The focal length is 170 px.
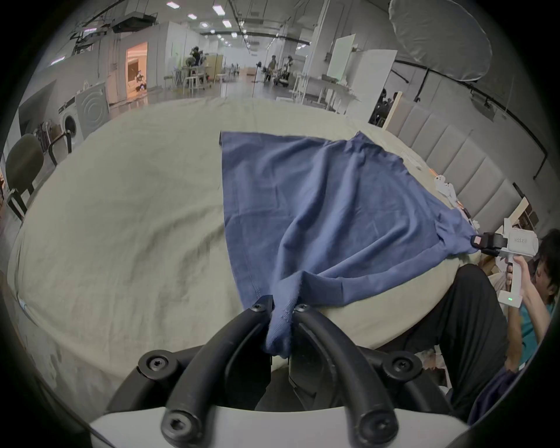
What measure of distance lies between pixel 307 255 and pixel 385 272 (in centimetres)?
11.9

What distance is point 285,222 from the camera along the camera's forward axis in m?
0.213

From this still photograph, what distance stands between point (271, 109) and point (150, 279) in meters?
0.759

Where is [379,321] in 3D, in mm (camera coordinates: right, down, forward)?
(121, 119, 156)

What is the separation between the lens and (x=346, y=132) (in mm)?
614

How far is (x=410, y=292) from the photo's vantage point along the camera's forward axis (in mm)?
190

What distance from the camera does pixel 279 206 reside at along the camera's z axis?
230mm

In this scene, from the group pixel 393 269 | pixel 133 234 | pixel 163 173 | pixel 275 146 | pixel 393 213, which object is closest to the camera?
pixel 133 234

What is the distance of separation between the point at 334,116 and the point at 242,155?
81.9 cm

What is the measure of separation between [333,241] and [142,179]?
34.2 cm

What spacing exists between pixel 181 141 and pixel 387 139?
3.594ft

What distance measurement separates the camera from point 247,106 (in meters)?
0.625

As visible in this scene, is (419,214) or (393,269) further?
(419,214)

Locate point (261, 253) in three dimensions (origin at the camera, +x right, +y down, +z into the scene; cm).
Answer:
(-2.1, 3.1, 18.1)

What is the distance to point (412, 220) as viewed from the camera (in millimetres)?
296

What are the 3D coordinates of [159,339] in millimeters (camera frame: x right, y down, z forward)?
(-115, 110, 105)

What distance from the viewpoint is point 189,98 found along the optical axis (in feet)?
2.251

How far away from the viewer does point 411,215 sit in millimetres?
311

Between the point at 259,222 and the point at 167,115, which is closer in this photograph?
the point at 259,222

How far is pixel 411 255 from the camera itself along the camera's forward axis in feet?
0.766

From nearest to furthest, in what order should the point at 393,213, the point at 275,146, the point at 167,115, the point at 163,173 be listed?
the point at 163,173, the point at 393,213, the point at 275,146, the point at 167,115

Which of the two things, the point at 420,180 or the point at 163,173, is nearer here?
the point at 163,173

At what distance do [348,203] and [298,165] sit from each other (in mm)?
126
